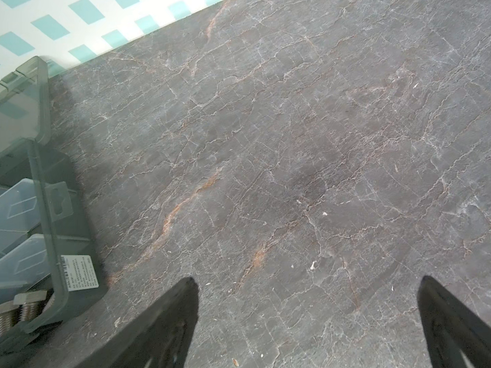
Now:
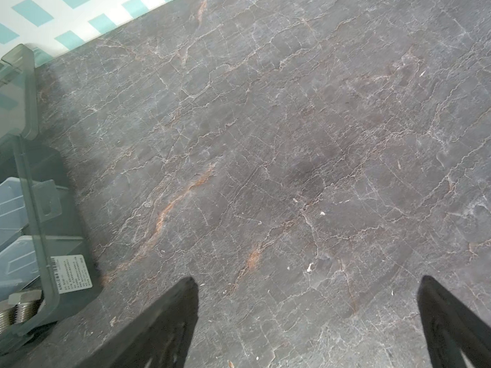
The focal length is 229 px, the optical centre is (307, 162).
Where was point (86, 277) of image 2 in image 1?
[93, 277]
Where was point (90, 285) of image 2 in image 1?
[96, 285]
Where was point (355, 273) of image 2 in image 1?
[357, 270]
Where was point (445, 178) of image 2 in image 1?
[439, 180]
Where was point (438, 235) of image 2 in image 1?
[434, 232]
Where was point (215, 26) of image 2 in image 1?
[223, 42]
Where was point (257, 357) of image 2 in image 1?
[262, 355]
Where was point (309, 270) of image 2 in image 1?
[312, 267]
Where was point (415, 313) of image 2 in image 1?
[414, 307]
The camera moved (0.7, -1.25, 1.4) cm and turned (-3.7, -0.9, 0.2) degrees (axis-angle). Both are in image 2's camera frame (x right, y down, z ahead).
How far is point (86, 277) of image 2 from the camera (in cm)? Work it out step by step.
Same point in image 1: (93, 277)
Lens distortion: small, but non-square pixels can throw off triangulation
Estimated depth ≈ 22.4 cm
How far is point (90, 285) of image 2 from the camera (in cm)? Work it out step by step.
Same point in image 1: (96, 285)
Lens distortion: small, but non-square pixels can throw off triangulation
Estimated depth ≈ 22.3 cm
